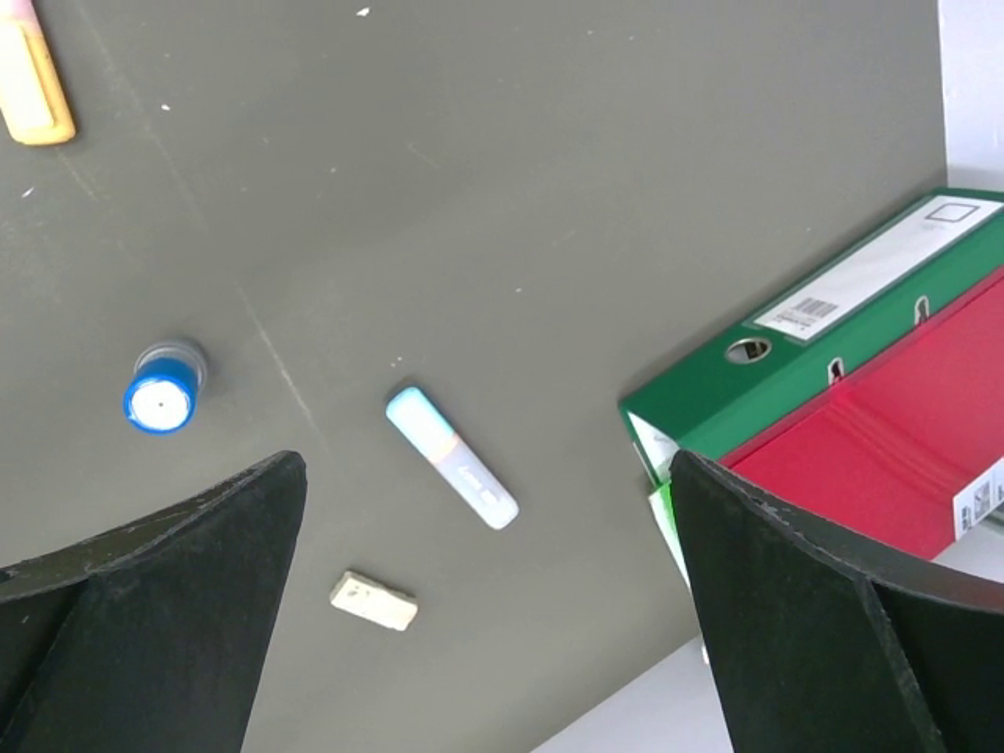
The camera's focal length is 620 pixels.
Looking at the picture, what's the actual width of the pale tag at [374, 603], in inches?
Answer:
Something like 0.9 inches.
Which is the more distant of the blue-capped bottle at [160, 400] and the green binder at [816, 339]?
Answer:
The green binder, it's more distant.
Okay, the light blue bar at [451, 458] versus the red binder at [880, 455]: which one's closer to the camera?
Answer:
The light blue bar, by the look of it.
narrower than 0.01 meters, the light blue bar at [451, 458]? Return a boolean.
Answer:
False
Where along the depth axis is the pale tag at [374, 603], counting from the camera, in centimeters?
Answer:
The depth is 38.9 centimeters.
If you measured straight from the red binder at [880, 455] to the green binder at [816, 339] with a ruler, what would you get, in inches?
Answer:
It comes to 4.8 inches.
